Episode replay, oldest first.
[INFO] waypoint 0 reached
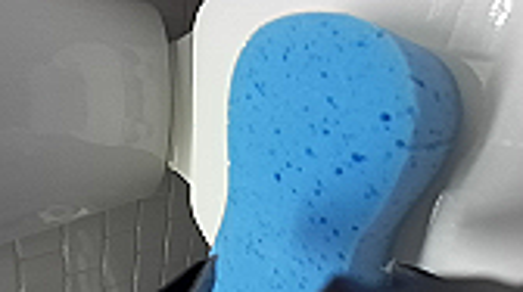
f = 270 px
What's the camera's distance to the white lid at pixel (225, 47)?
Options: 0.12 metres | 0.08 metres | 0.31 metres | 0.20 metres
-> 0.31 metres
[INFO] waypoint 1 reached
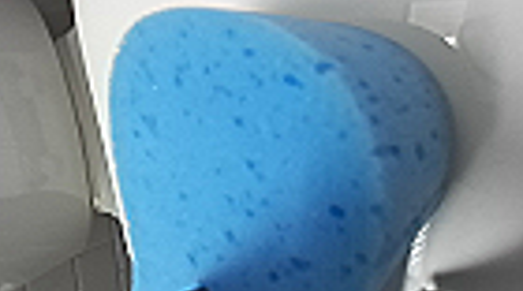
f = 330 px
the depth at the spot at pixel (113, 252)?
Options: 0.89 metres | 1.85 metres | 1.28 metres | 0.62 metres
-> 0.62 metres
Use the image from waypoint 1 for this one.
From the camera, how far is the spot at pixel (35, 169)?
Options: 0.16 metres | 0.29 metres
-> 0.29 metres
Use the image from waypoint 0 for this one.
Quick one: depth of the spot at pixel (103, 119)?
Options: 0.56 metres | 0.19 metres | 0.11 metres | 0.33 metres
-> 0.33 metres
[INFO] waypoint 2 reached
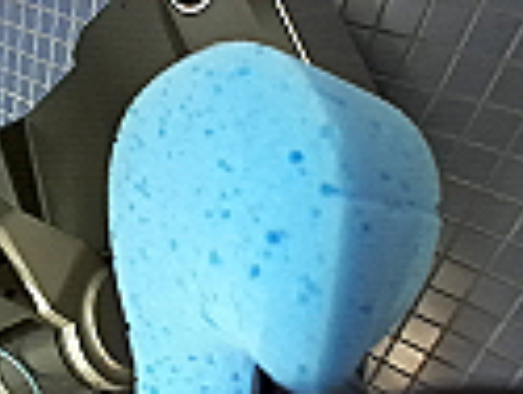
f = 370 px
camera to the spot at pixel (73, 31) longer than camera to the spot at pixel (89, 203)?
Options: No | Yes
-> Yes
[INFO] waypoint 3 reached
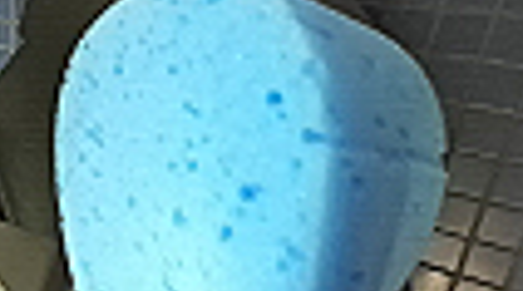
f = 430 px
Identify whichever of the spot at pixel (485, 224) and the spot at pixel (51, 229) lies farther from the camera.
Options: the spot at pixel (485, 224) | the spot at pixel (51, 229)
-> the spot at pixel (485, 224)
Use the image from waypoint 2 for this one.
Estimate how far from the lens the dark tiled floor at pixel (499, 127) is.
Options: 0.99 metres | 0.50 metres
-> 0.50 metres
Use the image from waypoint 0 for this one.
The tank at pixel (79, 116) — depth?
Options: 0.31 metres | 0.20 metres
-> 0.31 metres
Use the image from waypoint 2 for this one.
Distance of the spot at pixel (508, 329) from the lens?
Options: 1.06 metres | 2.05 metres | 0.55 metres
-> 0.55 metres
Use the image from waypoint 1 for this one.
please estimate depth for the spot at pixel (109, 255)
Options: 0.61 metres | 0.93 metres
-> 0.61 metres
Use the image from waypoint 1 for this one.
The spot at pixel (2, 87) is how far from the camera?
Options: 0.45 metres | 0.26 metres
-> 0.26 metres
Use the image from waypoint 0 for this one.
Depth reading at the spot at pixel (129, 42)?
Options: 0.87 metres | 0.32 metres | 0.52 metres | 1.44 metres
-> 0.32 metres
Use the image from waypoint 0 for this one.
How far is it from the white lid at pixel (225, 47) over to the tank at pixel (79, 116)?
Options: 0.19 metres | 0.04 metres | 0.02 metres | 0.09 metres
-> 0.19 metres
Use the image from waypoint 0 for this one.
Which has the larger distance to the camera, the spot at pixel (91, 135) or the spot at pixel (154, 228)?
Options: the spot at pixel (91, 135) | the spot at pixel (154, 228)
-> the spot at pixel (154, 228)
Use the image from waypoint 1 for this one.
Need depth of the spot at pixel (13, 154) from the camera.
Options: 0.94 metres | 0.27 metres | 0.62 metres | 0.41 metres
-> 0.27 metres
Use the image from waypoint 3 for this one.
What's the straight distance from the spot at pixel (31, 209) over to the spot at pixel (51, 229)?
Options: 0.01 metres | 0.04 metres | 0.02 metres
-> 0.04 metres
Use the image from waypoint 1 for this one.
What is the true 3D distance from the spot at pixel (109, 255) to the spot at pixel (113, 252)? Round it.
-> 0.01 metres
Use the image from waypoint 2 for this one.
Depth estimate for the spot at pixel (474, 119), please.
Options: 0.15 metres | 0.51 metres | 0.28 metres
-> 0.51 metres
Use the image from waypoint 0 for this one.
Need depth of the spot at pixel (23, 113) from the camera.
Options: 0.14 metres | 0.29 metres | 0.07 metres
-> 0.29 metres
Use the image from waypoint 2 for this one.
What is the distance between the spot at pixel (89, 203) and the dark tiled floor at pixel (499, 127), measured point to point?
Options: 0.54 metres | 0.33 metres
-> 0.54 metres
